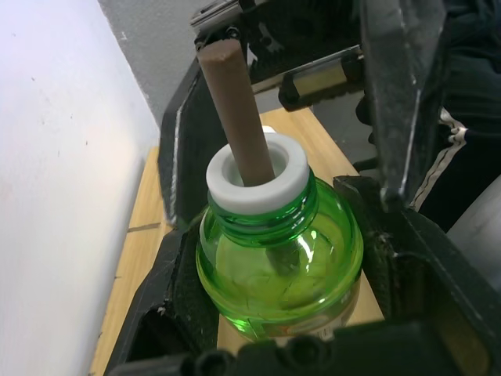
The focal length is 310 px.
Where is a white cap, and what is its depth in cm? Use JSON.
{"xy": [237, 199], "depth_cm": 6.2}
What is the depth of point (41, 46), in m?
0.326
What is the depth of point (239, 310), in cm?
7.2
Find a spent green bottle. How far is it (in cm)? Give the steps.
Location: (280, 248)
Opposite edges: (200, 229), (362, 248)
Size in pixels = √((362 - 200)² + (248 - 229)²) = 163 px
Real size ≈ 4.0 cm
Depth = focal length × real size / size in pixels = 310 × 4.0 / 163 = 7.6 cm
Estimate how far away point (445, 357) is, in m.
0.050
